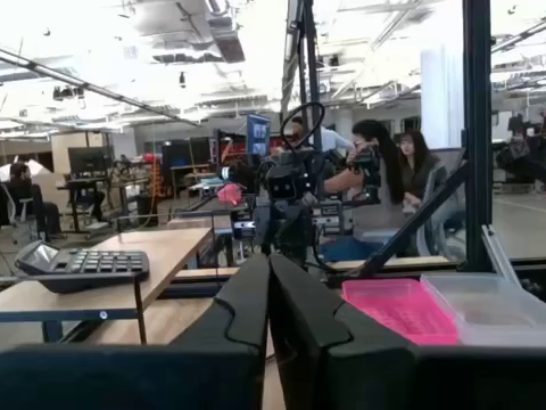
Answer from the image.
Question: Give the depth of pixel (242,41) relative to the camera.
[A] 2.35 m
[B] 4.83 m
[C] 9.90 m
[D] 1.15 m
Answer: [B]

Question: What's the camera's distance to pixel (98,196)?
[A] 7.57 m
[B] 4.38 m
Answer: [B]

Question: Is pixel (276,55) at less than 2.2 m from the camera?
[A] Yes
[B] No
Answer: [B]

